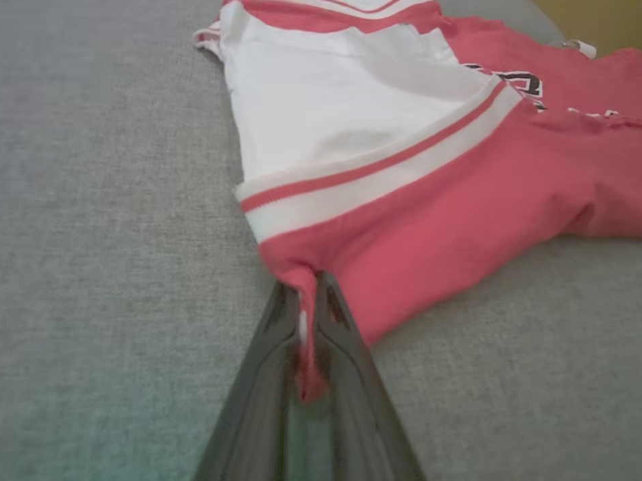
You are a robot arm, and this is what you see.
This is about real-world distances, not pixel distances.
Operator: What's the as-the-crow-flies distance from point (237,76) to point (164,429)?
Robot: Roughly 14.3 cm.
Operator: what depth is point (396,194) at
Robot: Roughly 12.0 cm.
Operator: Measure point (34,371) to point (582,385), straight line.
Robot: Roughly 16.5 cm.
